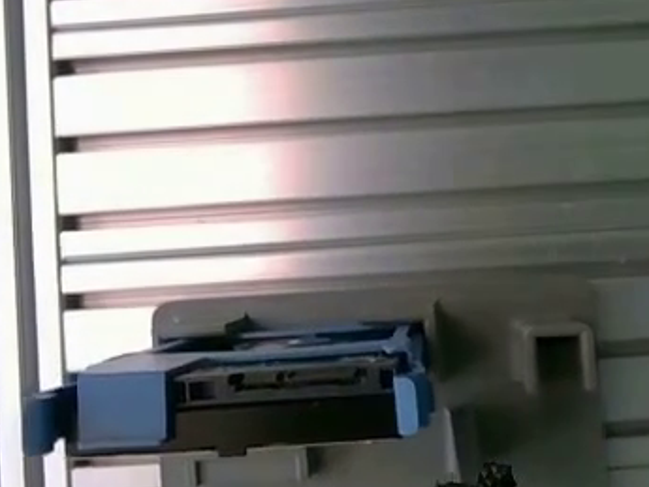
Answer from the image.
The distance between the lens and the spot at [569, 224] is 360 mm.
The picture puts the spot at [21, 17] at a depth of 404 mm.
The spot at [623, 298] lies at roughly 356 mm from the camera.
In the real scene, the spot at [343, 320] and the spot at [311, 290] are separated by 23 mm, point to point.
